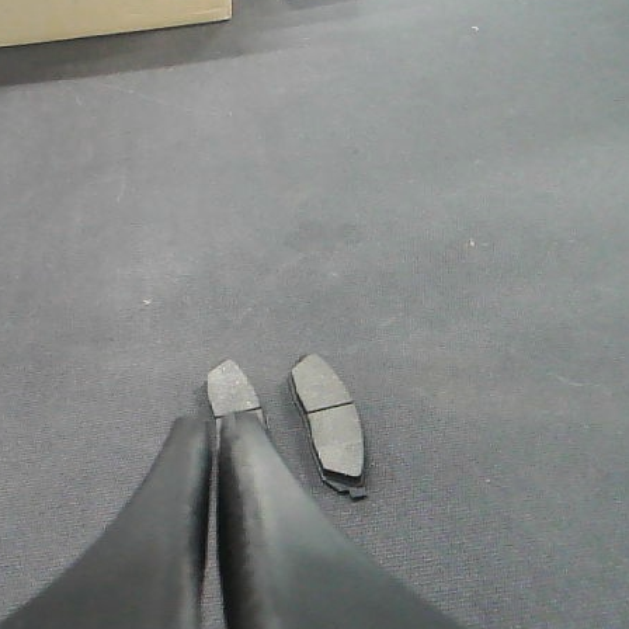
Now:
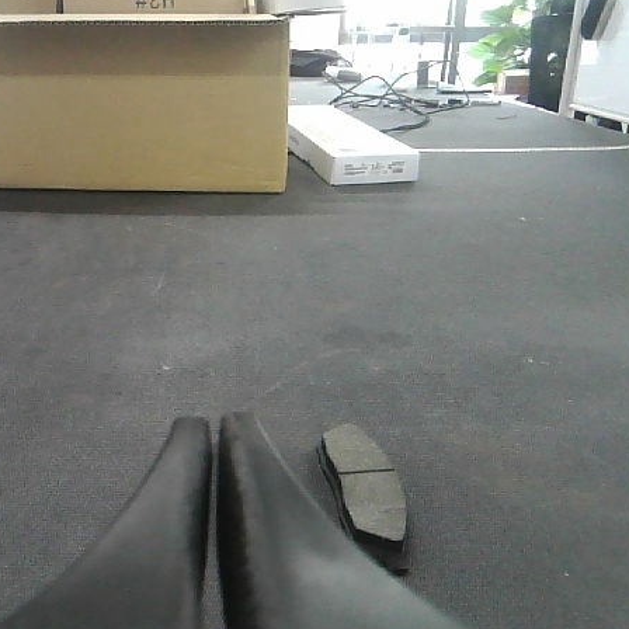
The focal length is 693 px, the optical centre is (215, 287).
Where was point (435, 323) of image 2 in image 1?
[388, 204]
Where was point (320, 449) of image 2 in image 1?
[291, 385]
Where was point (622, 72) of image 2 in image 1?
out of view
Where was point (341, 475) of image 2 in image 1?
[310, 414]
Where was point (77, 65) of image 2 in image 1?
out of view
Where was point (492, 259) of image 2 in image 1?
[443, 99]
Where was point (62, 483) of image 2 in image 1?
[81, 448]
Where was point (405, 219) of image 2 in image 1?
[357, 46]
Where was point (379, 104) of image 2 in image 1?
out of view
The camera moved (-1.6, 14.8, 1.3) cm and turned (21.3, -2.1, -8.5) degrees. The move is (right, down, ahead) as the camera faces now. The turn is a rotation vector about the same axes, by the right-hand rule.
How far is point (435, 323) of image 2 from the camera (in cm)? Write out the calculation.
Match in image 1: (388, 204)
Lens distortion: small
With the camera's turn undone = (388, 204) rotated by (-21.3, 2.1, 8.5) degrees = (413, 496)
Disparity in y = 496 - 323 = 173 px
Pixels from centre = 496 - 287 = 209 px
Depth = (focal length · move down - pixels from centre · move ahead) / disparity = (693 · 14.8 - 209 · 1.3) / 173 = (10256.4 - 271.7) / 173 = 9984.7 / 173 = 57.7 cm
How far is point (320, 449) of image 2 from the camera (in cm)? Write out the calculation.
Match in image 1: (291, 385)
Lens distortion: small
With the camera's turn undone = (291, 385) rotated by (-21.3, 2.1, 8.5) degrees = (291, 692)
Disparity in y = 692 - 449 = 243 px
Pixels from centre = 692 - 287 = 405 px
Depth = (focal length · move down - pixels from centre · move ahead) / disparity = (693 · 14.8 - 405 · 1.3) / 243 = (10256.4 - 526.5) / 243 = 9729.9 / 243 = 40.0 cm
